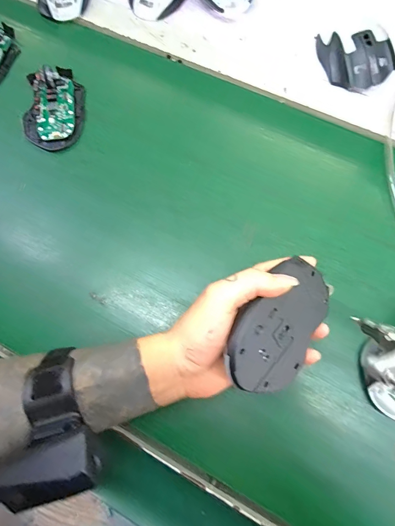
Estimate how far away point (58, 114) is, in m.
0.384
